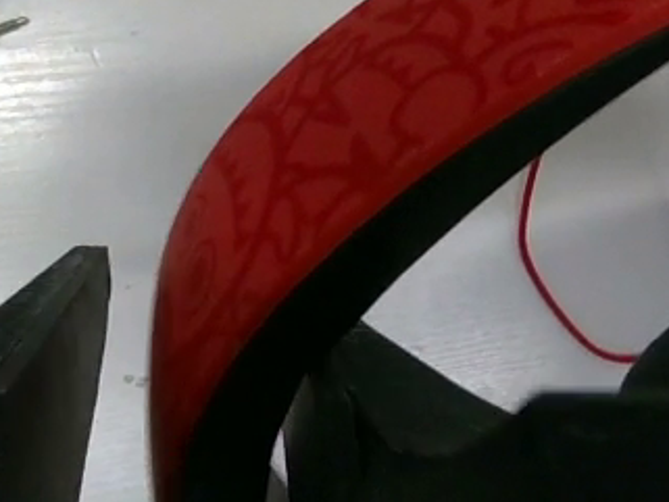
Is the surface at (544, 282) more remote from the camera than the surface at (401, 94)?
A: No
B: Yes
B: Yes
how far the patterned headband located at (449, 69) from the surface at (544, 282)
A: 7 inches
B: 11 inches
B: 11 inches
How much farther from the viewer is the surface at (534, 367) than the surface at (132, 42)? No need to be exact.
3 inches
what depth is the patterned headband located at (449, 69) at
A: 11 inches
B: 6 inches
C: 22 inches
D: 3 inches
D: 3 inches
